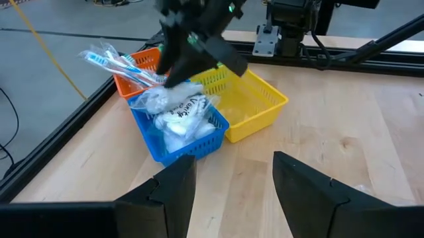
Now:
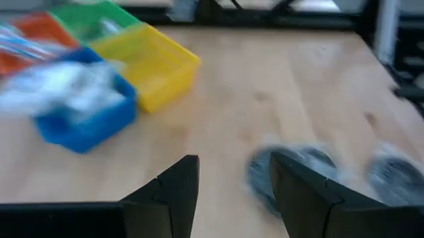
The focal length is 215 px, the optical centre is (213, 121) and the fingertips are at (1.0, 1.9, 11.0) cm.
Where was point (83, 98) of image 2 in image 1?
[182, 124]
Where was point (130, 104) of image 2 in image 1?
[220, 135]
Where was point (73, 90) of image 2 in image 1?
[176, 117]
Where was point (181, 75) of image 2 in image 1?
[269, 113]
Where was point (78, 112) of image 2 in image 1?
[177, 136]
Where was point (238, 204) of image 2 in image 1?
out of view
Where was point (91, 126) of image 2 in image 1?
[184, 150]
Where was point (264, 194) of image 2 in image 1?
out of view
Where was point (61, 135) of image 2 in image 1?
[162, 155]
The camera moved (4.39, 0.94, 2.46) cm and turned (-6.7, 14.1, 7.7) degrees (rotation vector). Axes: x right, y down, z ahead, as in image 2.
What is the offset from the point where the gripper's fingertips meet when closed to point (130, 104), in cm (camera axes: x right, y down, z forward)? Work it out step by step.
In image 1: (220, 135)
Lens distortion: small
Corrected for the turn = (220, 135) rotated by (6.7, -14.1, -7.7) degrees = (167, 112)
Parallax in x = 167 − 130 = 37 px
Pixels from centre = 167 − 213 = -46 px
Depth = (focal length × move right − pixels from centre × move ahead) ÷ parallax = (215 × 4.39 − (-46) × 2.46) ÷ 37 = (943.85 − (-113.16)) ÷ 37 = 1057.01 ÷ 37 = 28.6 cm
Right of the camera ≈ -11.2 cm
Down from the camera ≈ -2.2 cm
From the fingertips = (right, down, depth) − fingertips = (-11.2, -2.2, 28.6) − (1.0, 1.9, 11.0) = (-12.2, -4.1, 17.6) cm
If I closed now, would that point be between the fingertips? no
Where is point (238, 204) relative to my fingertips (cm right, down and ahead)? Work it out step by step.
In image 1: out of view, so can't triangulate
Depth by eye ≈ 25.1 cm
Right of the camera = (x − centre x) × depth ÷ focal length = (238 − 213) × 25.1 ÷ 215 = 2.9 cm
Down from the camera = (y − centre y) × depth ÷ focal length = (204 − 121) × 25.1 ÷ 215 = 9.7 cm
From the fingertips = (right, down, depth) − fingertips = (2.9, 9.7, 25.1) − (1.0, 1.9, 11.0) = (1.9, 7.8, 14.1) cm
If I closed now, would that point be between the fingertips? no
